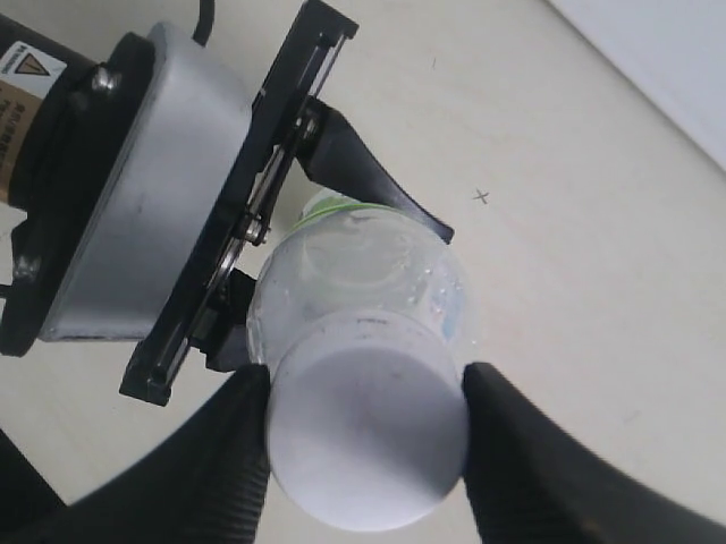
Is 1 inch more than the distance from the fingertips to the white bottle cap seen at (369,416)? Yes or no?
yes
